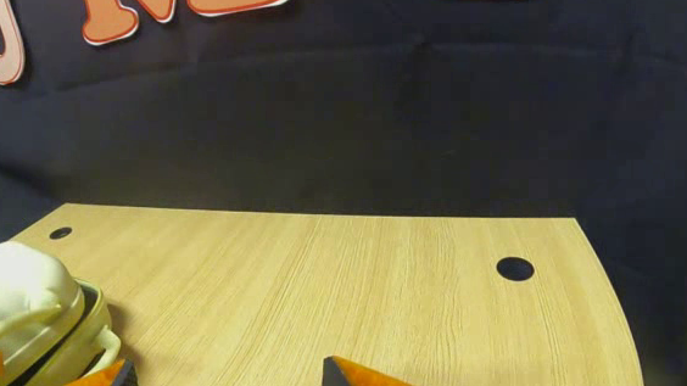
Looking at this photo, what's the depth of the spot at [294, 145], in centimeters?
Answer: Its depth is about 57.0 centimeters.
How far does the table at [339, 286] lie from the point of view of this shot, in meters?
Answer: 0.496 meters from the camera.
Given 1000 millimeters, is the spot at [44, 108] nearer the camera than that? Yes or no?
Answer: yes
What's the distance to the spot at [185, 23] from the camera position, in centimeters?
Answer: 46.0 centimeters, roughly.
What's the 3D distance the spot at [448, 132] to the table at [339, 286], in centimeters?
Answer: It's about 27.3 centimeters.
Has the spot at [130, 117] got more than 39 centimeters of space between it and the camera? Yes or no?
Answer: yes
